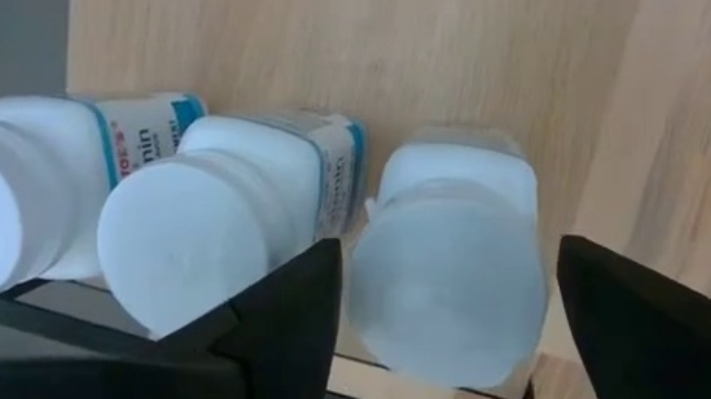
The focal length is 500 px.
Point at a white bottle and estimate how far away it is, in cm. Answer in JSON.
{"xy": [13, 170], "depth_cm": 11.0}
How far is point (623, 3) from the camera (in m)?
0.290
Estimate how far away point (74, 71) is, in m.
0.353
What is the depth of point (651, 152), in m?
0.302
